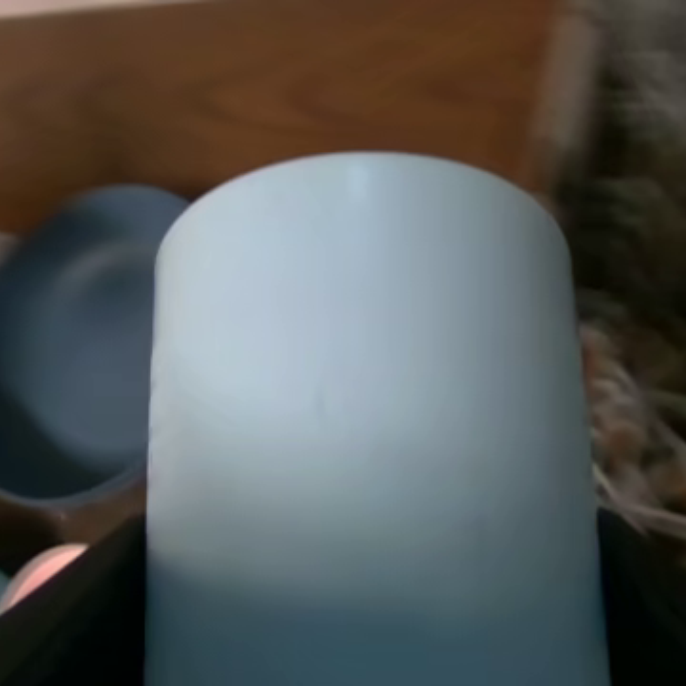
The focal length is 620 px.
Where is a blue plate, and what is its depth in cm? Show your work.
Location: (50, 380)
Opposite edges: (36, 503), (84, 196)
Size in pixels = sqrt((84 - 36)^2 + (503 - 196)^2) = 311 px
True size: about 19.5 cm
Distance = focal length * true size / size in pixels = 620 * 19.5 / 311 = 38.9 cm
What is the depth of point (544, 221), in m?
0.094
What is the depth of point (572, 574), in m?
0.078
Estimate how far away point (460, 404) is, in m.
0.075
